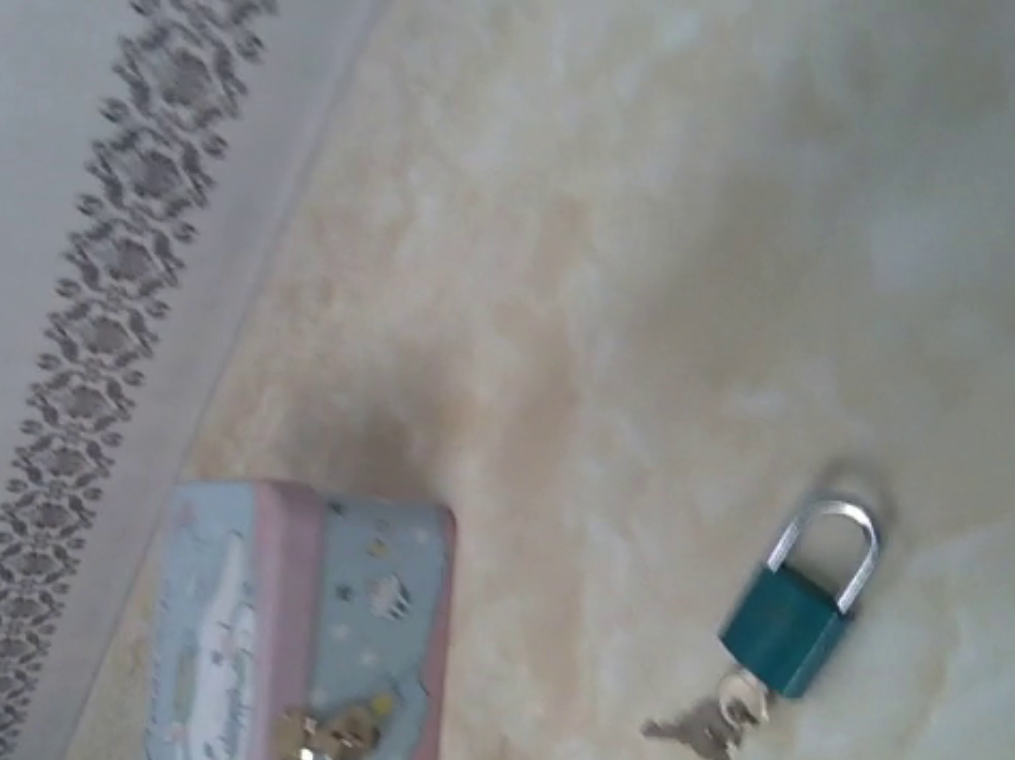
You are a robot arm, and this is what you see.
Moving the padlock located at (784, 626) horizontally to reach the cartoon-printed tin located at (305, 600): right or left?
Left
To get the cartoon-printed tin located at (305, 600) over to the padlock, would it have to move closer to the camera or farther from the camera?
Closer
